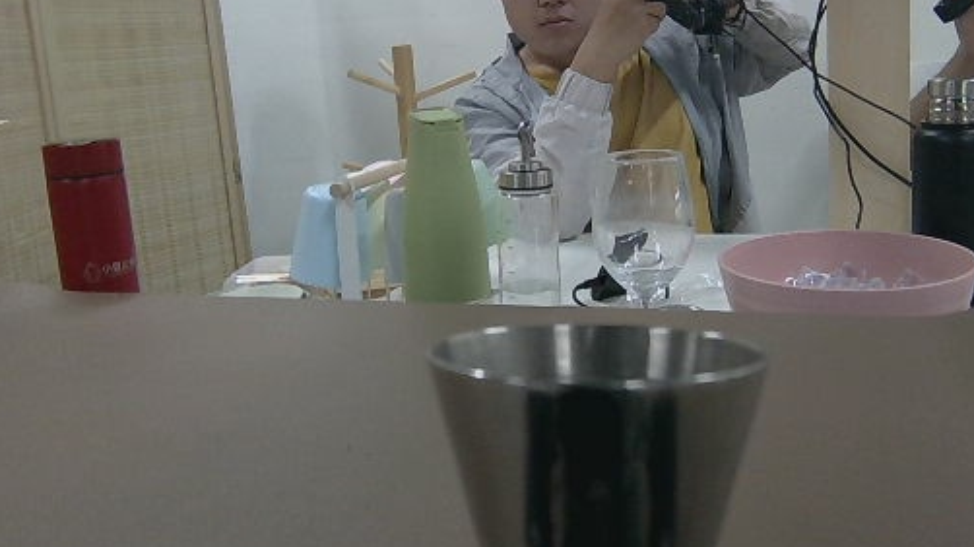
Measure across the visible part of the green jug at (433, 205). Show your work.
Actual size ≈ 5.8 cm
Edges: (406, 207), (480, 204)
Size in pixels = sqrt((480 - 406)^2 + (207 - 204)^2) = 74 px
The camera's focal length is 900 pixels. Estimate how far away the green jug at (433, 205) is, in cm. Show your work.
Distance from the camera = focal length * actual size / size in pixels = 900 * 5.8 / 74 = 70.5 cm
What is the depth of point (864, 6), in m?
1.075
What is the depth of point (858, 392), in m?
0.446
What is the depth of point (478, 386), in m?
0.119
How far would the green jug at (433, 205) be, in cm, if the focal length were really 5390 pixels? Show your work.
Distance from the camera = focal length * actual size / size in pixels = 5390 * 5.8 / 74 = 422.5 cm
